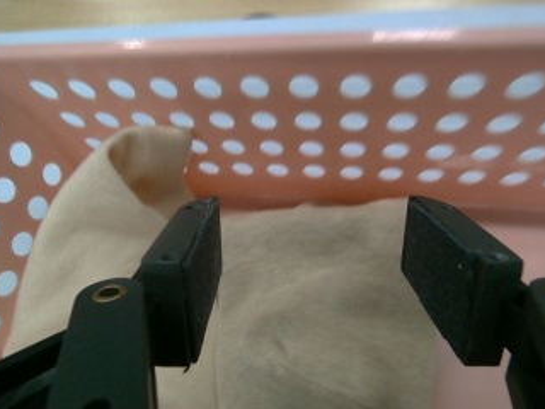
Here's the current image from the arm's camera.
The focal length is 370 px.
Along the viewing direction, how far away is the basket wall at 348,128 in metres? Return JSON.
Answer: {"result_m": 0.122}
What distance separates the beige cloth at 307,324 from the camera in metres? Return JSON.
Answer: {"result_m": 0.119}
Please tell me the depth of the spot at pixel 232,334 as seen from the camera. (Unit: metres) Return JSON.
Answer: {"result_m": 0.126}
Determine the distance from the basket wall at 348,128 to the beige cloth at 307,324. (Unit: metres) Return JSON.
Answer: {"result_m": 0.065}
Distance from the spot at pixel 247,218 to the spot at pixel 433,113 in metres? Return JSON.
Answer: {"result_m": 0.074}
